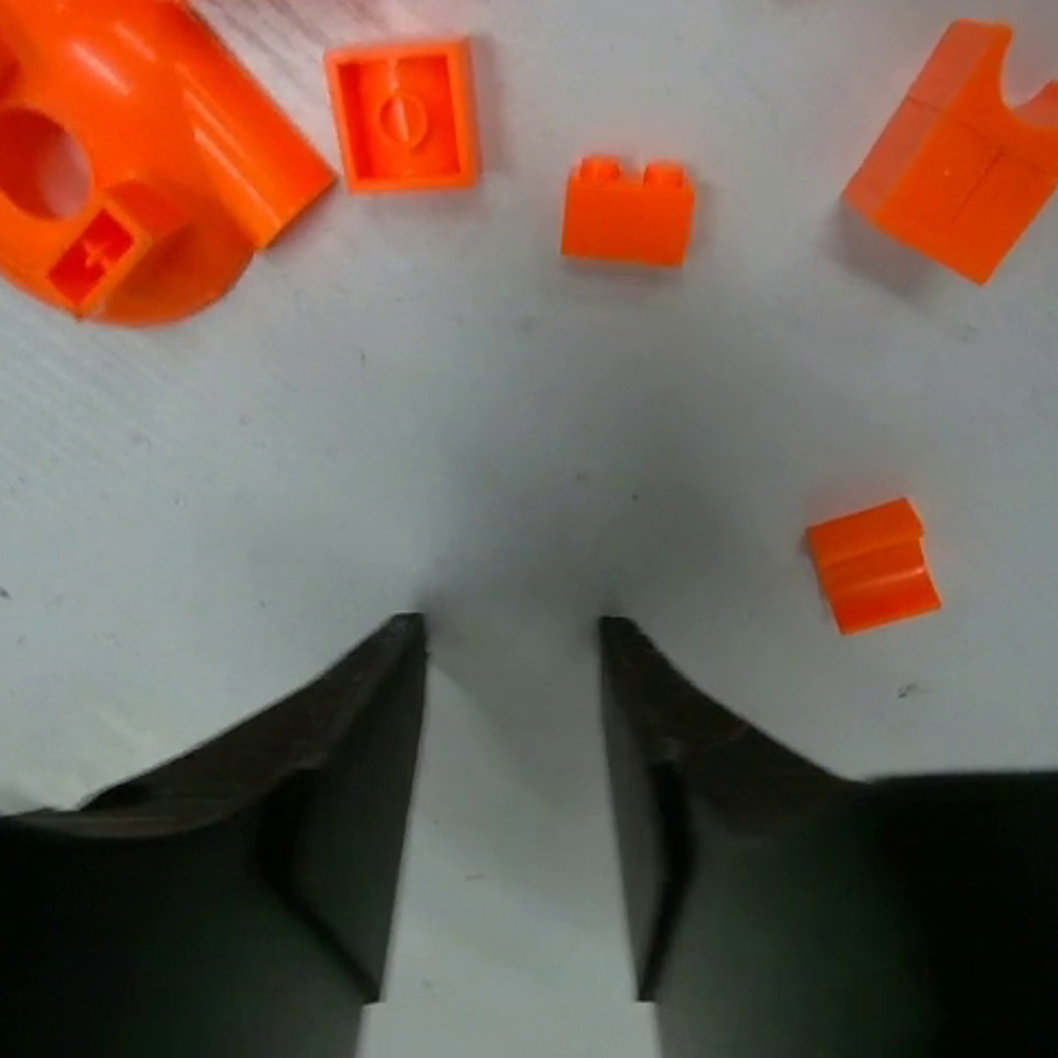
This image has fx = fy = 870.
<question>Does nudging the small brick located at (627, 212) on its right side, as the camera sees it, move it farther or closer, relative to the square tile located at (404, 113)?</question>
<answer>Closer</answer>
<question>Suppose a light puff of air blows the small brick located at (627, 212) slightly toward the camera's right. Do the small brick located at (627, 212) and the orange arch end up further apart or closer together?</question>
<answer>Closer together</answer>
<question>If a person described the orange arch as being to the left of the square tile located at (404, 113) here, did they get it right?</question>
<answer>No</answer>
